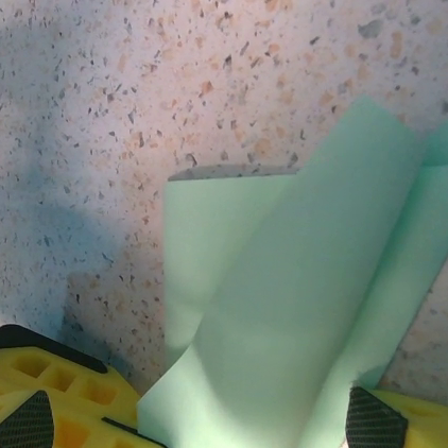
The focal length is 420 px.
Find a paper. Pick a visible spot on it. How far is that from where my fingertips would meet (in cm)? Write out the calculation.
Where the fingertips would meet: pixel (200, 411), depth ~ 9.3 cm
Paper: pixel (272, 258), depth ~ 9.5 cm
Ahead = object depth - fingertip depth = 9.5 - 9.3 = 0.2 cm
Right of the fingertips ~ 1.6 cm
Down from the fingertips ~ -3.4 cm
Total distance = sqrt(ahead**2 + right**2 + down**2) = sqrt(0.2**2 + 1.6**2 + (-3.4)**2) = 3.8 cm
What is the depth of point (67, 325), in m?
0.17
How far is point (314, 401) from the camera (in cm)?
9.8
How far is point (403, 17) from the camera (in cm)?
8.0
